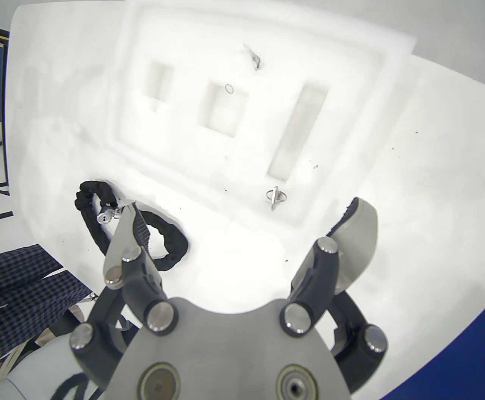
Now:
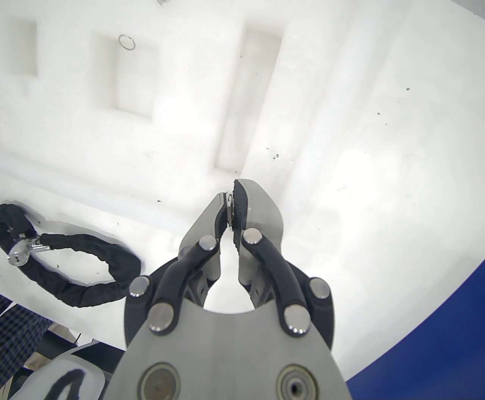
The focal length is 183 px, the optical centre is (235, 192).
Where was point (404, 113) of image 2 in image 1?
[415, 150]
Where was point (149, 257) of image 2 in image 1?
[195, 239]
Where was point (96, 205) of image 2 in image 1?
[169, 191]
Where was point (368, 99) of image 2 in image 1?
[385, 138]
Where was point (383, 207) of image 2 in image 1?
[398, 225]
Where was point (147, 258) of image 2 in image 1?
[194, 240]
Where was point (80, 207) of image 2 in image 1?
[156, 191]
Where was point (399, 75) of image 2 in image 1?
[411, 122]
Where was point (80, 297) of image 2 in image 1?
hidden
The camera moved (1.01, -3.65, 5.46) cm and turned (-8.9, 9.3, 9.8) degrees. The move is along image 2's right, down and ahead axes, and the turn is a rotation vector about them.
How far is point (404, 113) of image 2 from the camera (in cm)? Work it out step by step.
Match in image 1: (415, 150)
Lens distortion: too large to triangulate
Depth ~ 12.8 cm
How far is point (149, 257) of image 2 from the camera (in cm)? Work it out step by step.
Match in image 1: (195, 239)
Lens distortion: small
Corrected for the turn = (195, 239) rotated by (8.9, -9.3, -9.8) degrees = (171, 220)
Parallax in y = 220 - 257 = -37 px
Pixels from centre = 220 - 192 = 28 px
Depth = (focal length * move down - pixels from centre * move ahead) / parallax = (183 * (-3.65) - 28 * 5.46) / (-37) = (-667.95 - 152.88) / (-37) = -820.83 / (-37) = 22.2 cm
